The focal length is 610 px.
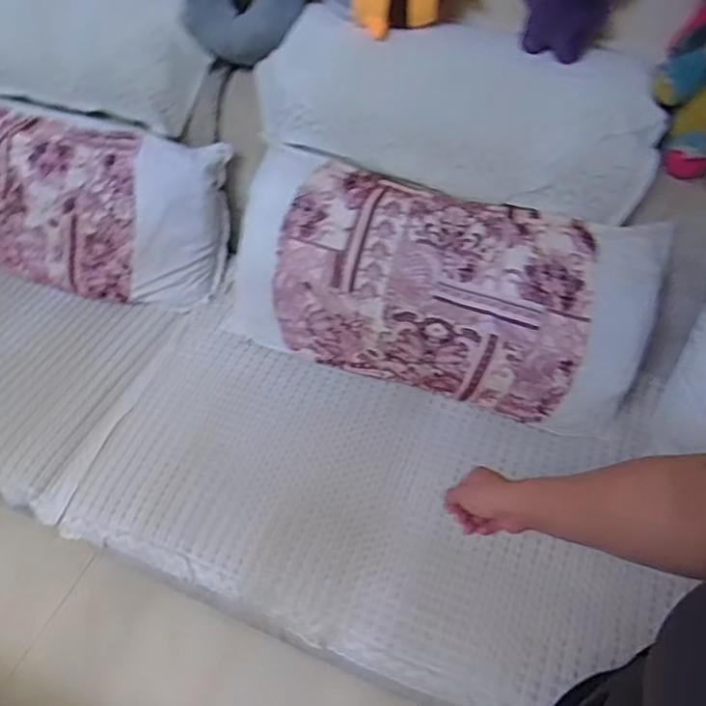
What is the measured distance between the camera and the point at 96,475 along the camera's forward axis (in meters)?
1.095

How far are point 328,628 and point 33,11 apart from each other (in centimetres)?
135.9

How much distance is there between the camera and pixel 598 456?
43.45 inches

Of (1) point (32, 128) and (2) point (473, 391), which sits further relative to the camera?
(1) point (32, 128)

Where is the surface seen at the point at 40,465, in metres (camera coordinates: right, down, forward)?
(-0.572, 0.205, 1.106)

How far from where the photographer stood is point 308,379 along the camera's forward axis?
120.9 cm

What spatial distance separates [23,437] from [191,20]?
86.7 centimetres

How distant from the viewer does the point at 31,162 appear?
1235 millimetres

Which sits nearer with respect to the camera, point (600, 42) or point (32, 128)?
point (600, 42)

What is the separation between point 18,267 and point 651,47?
1302 mm

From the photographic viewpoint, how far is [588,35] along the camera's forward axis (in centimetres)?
105.6

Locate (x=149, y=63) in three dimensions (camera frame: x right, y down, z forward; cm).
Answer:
(-39.5, -56.3, 117.7)

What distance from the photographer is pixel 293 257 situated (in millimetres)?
1106

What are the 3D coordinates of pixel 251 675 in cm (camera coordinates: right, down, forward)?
(-20.3, 64.4, 120.8)

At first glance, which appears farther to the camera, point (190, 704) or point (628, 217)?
point (190, 704)

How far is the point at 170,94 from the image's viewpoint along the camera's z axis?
1207mm

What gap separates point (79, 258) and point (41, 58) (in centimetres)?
47.0

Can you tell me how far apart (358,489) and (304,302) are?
0.354 meters

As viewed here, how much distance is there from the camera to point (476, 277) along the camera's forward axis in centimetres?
100.3

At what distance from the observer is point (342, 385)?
120.0cm

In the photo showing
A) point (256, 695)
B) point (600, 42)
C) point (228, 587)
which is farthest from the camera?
point (256, 695)

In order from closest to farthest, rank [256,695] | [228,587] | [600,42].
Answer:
[228,587], [600,42], [256,695]

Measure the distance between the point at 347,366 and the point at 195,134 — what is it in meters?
0.603
